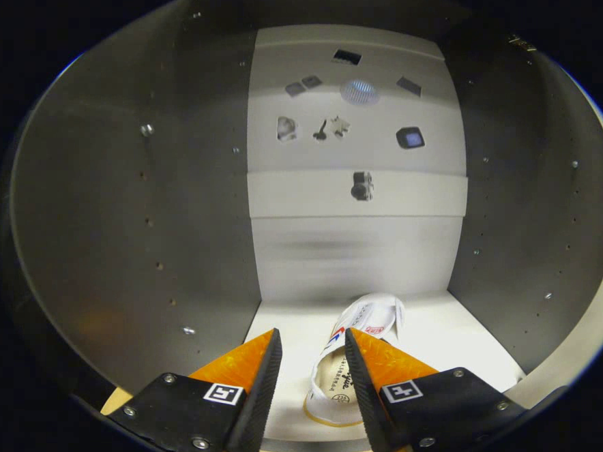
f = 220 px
Which one is more distant from the lens: the small square black-and-white marker at <224, 393> or the pale shelf floor at <458, 339>? the pale shelf floor
Depth of the surface at <144, 146> from the viewer? A rough figure will do. approx. 10 cm
Which is the more faraway one, the surface at <294, 82> or the shoe cabinet at <144, 210>? the surface at <294, 82>
Is it the surface at <141, 253> or the surface at <405, 211> that's farther from the camera? the surface at <405, 211>
Looking at this photo, is the surface at <394, 174> farther from the camera than the surface at <178, 266>? Yes or no? yes
What's the depth to the surface at <494, 165>? A rough figure will do. approx. 19 cm
Let me check the distance from the pale shelf floor at <458, 339> to the shoe cabinet at <144, 210>. A rough figure will do. approx. 33 cm
